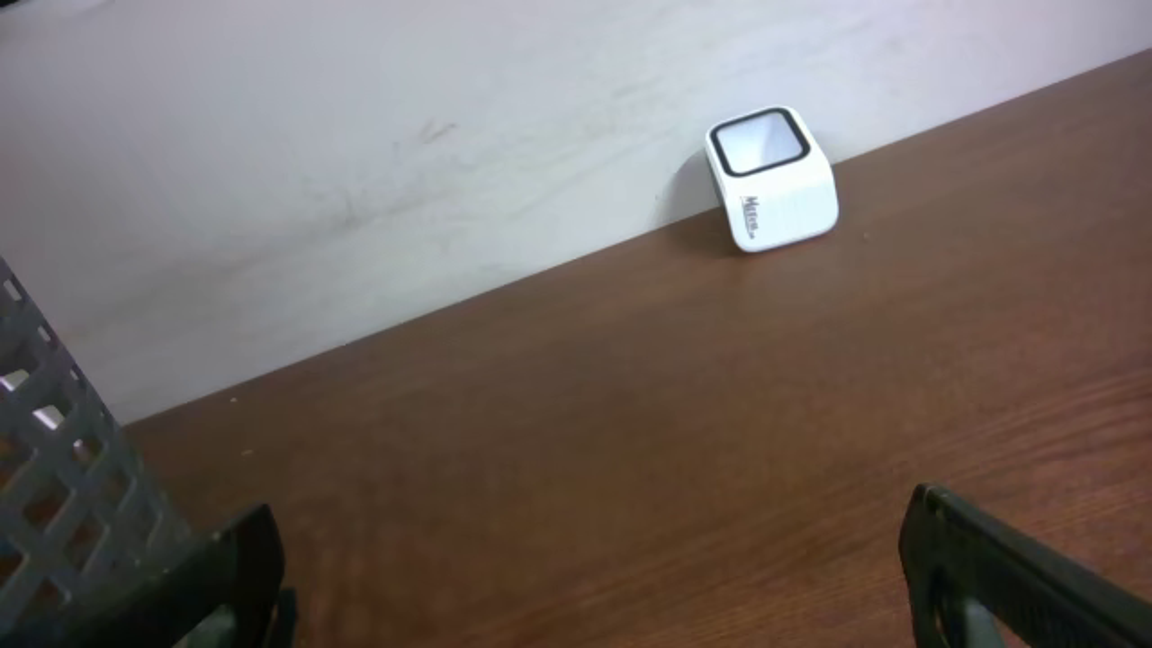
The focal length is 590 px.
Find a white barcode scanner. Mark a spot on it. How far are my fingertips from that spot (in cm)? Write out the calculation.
Where the fingertips would meet: pixel (570, 532), depth ≈ 9.5 cm
White barcode scanner: pixel (765, 155), depth ≈ 51.1 cm
Forward = object depth - fingertip depth = 51.1 - 9.5 = 41.6 cm
Right of the fingertips ≈ 16.7 cm
Down from the fingertips ≈ -18.2 cm
Straight-line distance = √(forward² + right² + down²) = √(41.6² + 16.7² + (-18.2)²) = 48.4 cm
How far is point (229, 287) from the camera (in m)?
0.617
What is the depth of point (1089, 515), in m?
0.237
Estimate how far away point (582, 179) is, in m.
0.603
